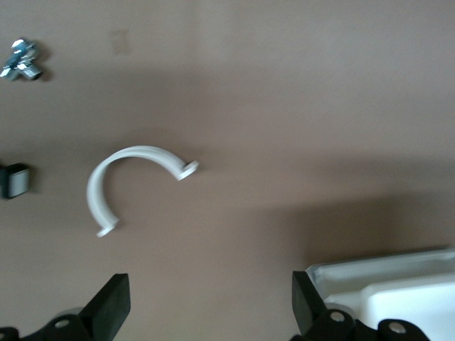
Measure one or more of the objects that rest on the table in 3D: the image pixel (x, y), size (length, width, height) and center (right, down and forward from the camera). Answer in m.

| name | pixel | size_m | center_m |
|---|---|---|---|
| white curved plastic piece | [107, 221] | [0.202, 0.093, 0.019] | [-0.152, 0.016, 0.429] |

